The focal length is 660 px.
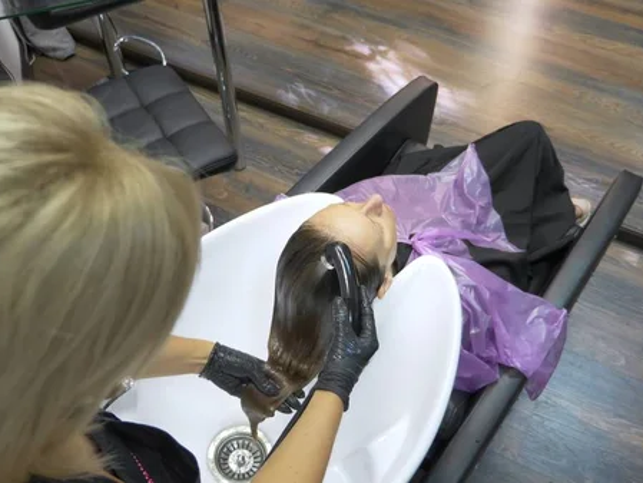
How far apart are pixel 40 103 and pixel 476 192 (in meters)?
1.15

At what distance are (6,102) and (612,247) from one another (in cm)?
190

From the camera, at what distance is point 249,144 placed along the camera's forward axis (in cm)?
229

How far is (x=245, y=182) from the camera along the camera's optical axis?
2.18 meters

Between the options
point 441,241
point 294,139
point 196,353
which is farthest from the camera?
point 294,139

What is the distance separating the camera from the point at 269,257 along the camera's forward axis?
1197 millimetres

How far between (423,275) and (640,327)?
0.98m

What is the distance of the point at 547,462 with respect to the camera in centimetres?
160

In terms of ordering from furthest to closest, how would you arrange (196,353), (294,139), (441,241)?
(294,139), (441,241), (196,353)

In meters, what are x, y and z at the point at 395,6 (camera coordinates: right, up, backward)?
(0.31, 0.96, -2.72)

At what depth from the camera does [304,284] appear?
3.53ft

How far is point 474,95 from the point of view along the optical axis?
239 centimetres

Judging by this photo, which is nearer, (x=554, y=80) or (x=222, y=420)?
(x=222, y=420)

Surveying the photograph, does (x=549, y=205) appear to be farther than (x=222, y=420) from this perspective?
Yes

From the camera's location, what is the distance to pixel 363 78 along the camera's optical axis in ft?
8.04

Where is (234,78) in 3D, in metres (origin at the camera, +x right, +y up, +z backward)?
(-0.32, 0.59, -2.42)

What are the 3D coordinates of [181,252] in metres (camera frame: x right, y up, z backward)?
(-0.10, -0.01, -0.49)

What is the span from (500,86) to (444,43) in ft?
1.01

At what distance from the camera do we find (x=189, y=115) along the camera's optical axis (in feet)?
5.73

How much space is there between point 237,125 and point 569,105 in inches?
46.5

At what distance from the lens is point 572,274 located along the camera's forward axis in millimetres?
1289

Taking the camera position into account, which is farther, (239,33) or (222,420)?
(239,33)

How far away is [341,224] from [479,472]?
0.81 m
